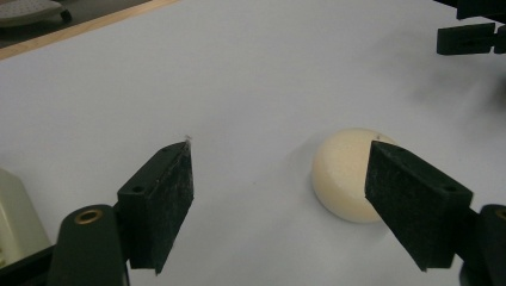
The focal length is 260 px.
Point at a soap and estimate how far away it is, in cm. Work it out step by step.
Position in the image: (341, 157)
Edges: (341, 217), (359, 129)
Size in pixels = sqrt((359 - 341)**2 + (217 - 129)**2) = 90 px
True size ~ 6.4 cm
Depth = focal length * true size / size in pixels = 260 * 6.4 / 90 = 18.5 cm
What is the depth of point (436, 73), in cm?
28.7
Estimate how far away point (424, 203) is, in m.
0.072
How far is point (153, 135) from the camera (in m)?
0.230
